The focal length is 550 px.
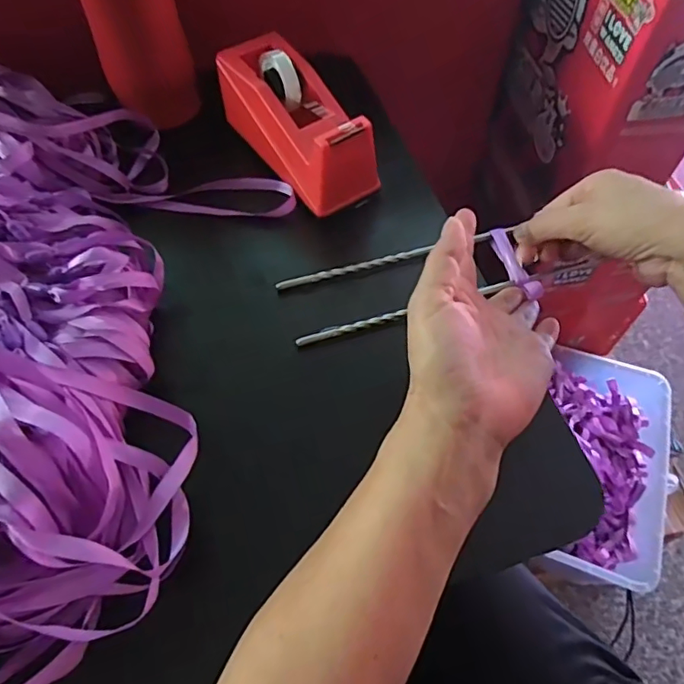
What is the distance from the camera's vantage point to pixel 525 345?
31.1cm

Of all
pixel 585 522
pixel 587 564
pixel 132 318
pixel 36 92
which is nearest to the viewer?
pixel 585 522

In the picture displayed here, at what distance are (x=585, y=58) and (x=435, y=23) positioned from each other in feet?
0.473

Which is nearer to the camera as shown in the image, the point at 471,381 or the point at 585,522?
the point at 471,381

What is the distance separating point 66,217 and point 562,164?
0.468m

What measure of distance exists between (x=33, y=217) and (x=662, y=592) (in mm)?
1149

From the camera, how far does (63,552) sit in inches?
9.98

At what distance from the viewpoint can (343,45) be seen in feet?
1.761

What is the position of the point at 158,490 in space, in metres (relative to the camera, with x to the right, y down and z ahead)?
(-0.097, 0.079, 0.290)

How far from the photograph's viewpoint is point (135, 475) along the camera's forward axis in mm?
290

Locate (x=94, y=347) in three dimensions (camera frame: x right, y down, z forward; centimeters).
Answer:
(-14.7, 0.3, 32.6)

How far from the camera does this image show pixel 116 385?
320mm

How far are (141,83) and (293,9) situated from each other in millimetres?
170

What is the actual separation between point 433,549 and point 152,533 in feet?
0.463

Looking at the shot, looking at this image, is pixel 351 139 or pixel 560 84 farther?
pixel 560 84

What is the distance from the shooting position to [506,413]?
27.6 centimetres

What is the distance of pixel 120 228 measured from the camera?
39.7 cm

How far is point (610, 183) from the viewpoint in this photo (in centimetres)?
34.6

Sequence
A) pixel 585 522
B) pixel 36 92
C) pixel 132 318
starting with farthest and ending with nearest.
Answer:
1. pixel 36 92
2. pixel 132 318
3. pixel 585 522

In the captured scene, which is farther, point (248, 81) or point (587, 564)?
point (587, 564)

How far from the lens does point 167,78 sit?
0.463 metres

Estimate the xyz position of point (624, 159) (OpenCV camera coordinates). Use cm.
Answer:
(26.5, -17.1, 51.4)

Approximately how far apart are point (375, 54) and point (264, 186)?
20.2 centimetres
